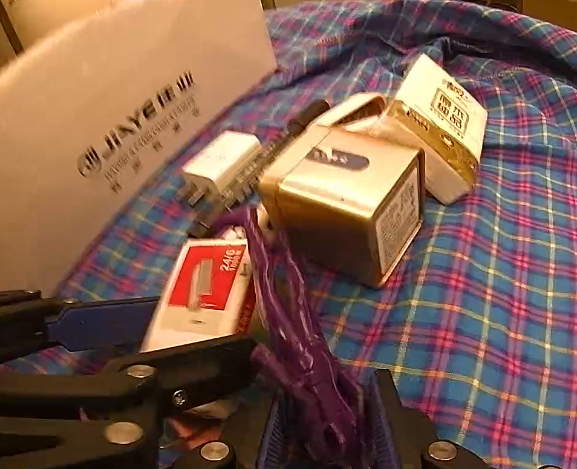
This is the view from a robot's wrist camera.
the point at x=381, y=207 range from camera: 13cm.
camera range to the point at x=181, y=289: 14cm.
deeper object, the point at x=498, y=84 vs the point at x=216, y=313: The point at x=498, y=84.
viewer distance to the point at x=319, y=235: 14cm.
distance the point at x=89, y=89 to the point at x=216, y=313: 16cm.
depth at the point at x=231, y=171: 21cm.
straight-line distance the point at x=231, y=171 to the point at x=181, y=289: 9cm.
